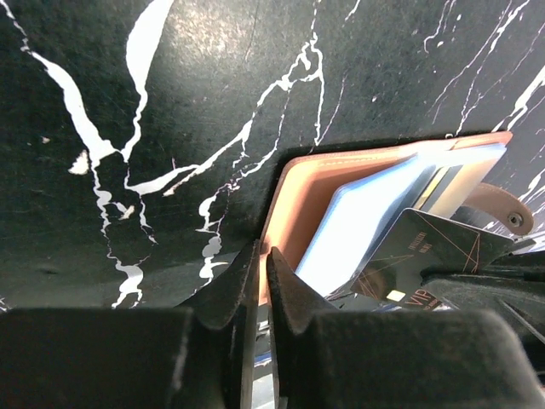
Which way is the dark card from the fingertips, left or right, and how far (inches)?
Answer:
right: 3.4
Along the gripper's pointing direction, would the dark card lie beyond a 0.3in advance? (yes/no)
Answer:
Yes.
